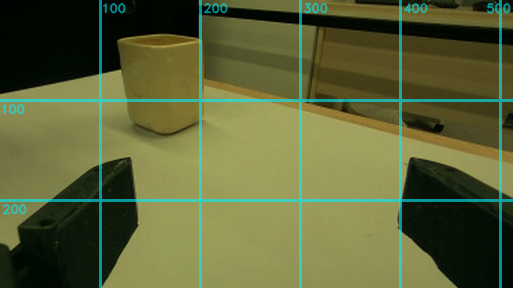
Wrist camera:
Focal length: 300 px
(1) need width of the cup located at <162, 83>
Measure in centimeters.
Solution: ~9.7 centimeters
